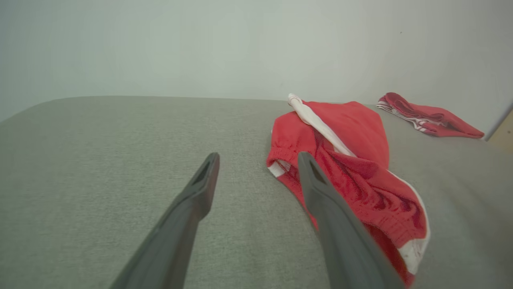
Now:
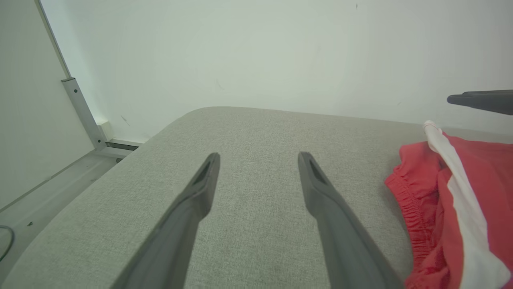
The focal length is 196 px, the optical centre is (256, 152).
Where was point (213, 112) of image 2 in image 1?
[60, 103]
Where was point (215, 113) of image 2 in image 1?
[63, 104]
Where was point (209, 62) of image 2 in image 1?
[58, 41]
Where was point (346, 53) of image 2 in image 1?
[223, 33]
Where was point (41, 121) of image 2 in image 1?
out of view
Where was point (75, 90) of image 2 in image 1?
out of view
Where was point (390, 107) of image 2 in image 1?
[273, 87]
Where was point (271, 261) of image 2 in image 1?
[95, 279]
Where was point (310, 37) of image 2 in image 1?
[181, 13]
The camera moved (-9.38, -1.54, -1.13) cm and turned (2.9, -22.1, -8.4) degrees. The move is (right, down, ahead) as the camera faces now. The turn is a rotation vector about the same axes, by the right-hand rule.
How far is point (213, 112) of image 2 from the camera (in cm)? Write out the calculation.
Same point in image 1: (60, 103)
Lens distortion: too large to triangulate
Estimated depth ≈ 50.5 cm
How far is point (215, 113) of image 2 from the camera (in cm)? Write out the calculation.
Same point in image 1: (63, 104)
Lens distortion: too large to triangulate
Estimated depth ≈ 49.7 cm
